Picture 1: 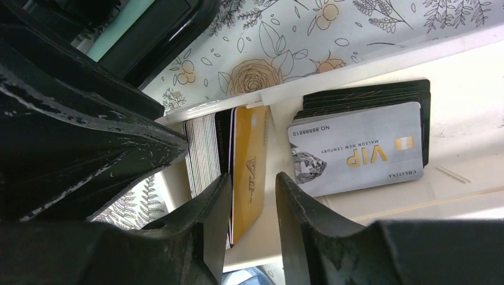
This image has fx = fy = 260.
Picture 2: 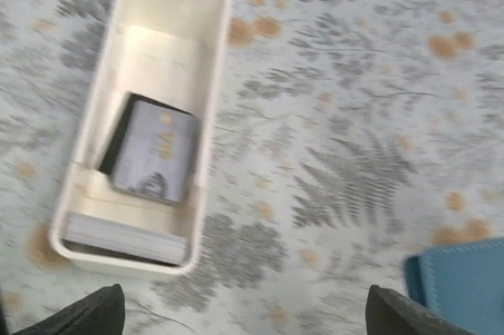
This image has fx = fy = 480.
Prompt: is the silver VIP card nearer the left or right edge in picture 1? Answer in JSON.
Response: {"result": "right"}

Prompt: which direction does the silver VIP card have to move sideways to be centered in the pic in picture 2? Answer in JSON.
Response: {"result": "right"}

